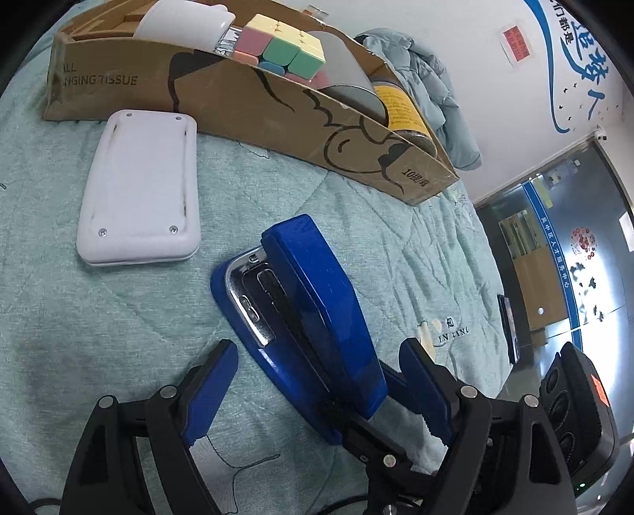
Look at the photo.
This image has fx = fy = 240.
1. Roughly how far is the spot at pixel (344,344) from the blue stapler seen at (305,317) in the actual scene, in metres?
It's about 0.022 metres.
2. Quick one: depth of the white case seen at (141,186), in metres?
Somewhere near 0.095 metres.
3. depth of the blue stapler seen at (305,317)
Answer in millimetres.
111 millimetres, roughly.
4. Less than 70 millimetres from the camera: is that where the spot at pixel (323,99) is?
Nope.
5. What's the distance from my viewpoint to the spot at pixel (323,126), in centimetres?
16.8 centimetres.
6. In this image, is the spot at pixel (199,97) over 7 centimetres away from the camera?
Yep.
